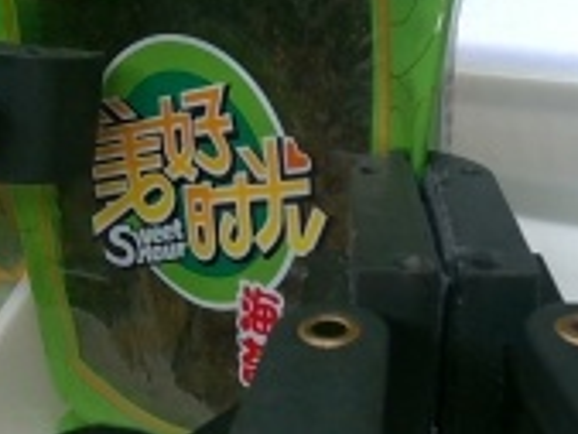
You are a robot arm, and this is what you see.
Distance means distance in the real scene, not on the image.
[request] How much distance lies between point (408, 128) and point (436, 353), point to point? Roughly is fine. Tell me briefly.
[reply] Around 4 centimeters, point to point.
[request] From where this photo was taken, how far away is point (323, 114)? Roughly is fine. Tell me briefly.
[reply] Close to 11 centimeters.
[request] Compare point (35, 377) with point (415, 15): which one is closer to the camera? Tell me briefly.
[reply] point (415, 15)
